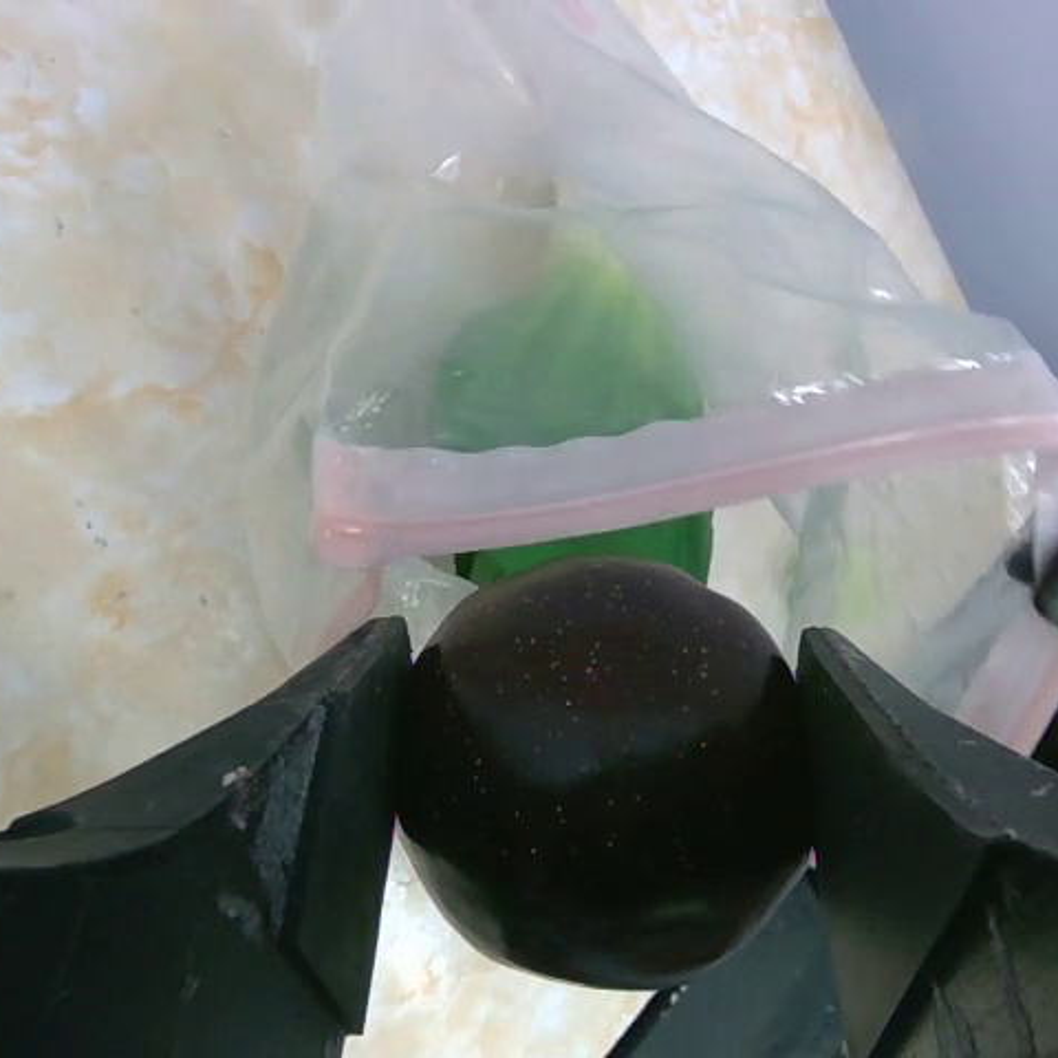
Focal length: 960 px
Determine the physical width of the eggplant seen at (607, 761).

about 5.4 centimetres

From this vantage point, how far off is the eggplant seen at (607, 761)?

about 11.5 centimetres

